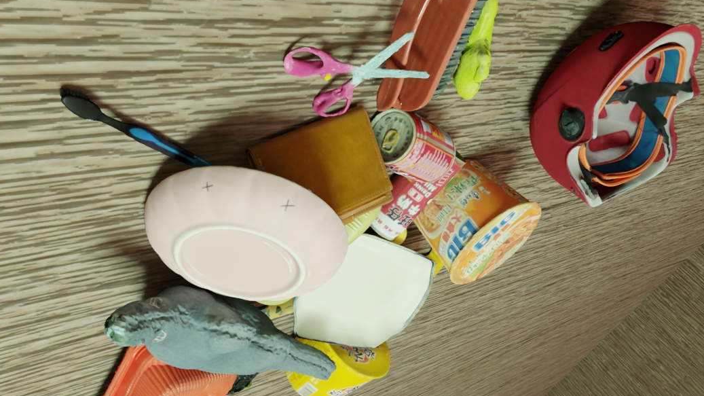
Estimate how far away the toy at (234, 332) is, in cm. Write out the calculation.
Endpoints: (113, 311), (332, 373)
True size ~ 24.7 cm
Apparent size = sqrt((332 - 113)**2 + (373 - 311)**2) = 228 px
Focal length ~ 620 px
Depth = focal length * true size / apparent size = 620 * 24.7 / 228 = 67.2 cm
